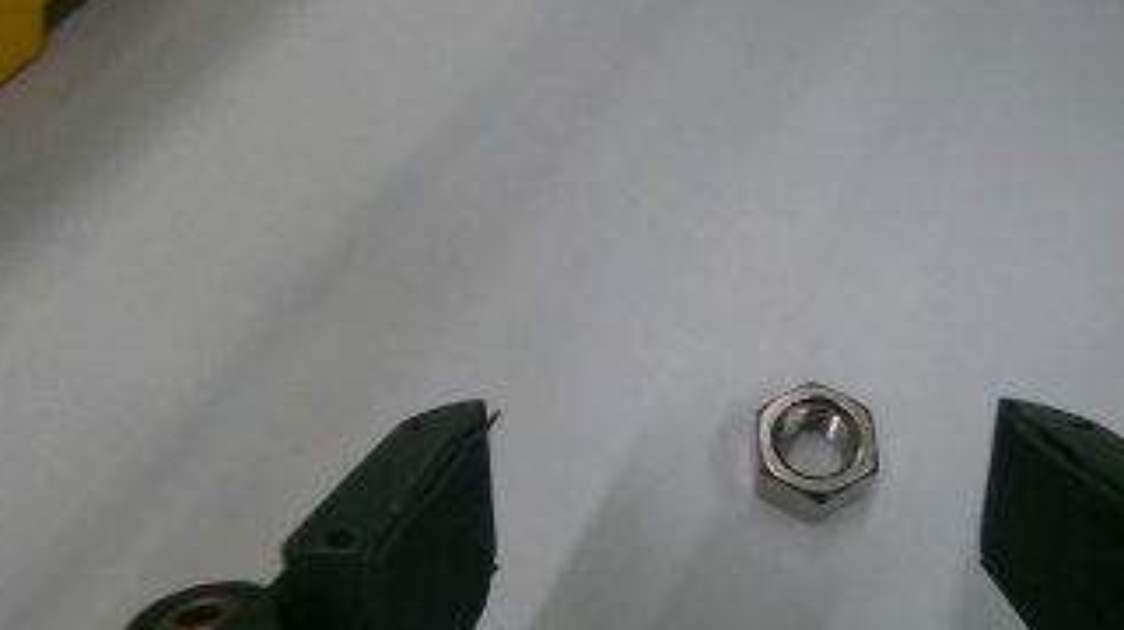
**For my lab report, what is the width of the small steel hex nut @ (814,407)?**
Best guess: 0.020 metres.

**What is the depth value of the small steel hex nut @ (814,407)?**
I'd estimate 0.134 metres.

